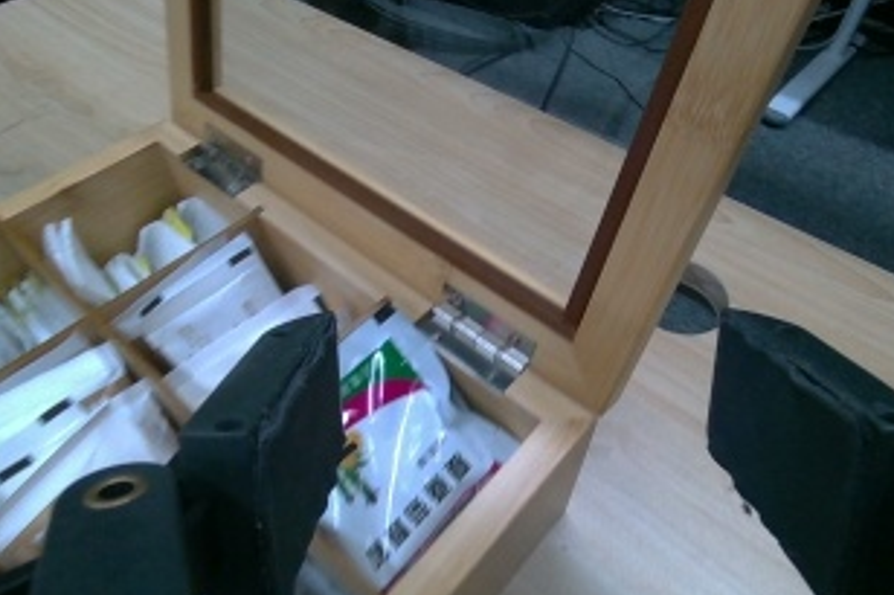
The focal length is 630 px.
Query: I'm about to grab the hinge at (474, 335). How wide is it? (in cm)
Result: 1.8 cm
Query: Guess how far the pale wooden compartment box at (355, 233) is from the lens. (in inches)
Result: 9.0 in
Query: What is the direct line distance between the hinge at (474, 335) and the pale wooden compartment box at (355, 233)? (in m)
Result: 0.060 m
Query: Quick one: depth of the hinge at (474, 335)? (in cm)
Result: 20.6 cm
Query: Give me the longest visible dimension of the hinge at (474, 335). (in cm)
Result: 3.8 cm
